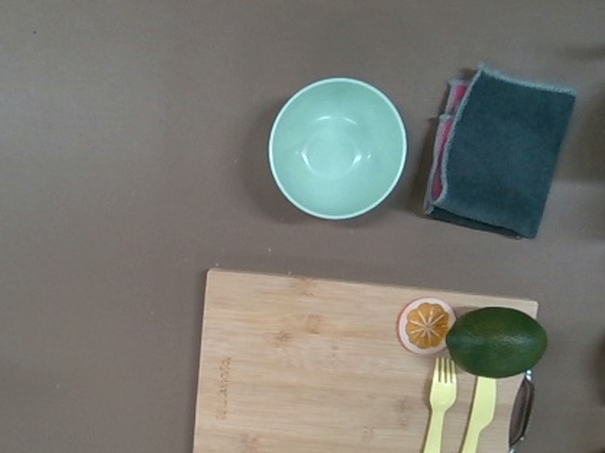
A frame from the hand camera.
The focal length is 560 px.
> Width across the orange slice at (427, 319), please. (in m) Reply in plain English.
The orange slice at (427, 319) is approximately 0.051 m in width.
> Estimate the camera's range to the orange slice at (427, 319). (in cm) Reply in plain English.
The camera is separated from the orange slice at (427, 319) by 54.9 cm.
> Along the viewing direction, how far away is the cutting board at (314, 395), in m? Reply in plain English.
From the lens, the cutting board at (314, 395) is about 0.571 m away.
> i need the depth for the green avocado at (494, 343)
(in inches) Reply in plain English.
In this image, the depth of the green avocado at (494, 343) is roughly 19.6 in.
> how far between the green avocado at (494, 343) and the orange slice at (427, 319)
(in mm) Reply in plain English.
distance from the green avocado at (494, 343) to the orange slice at (427, 319) is roughly 70 mm
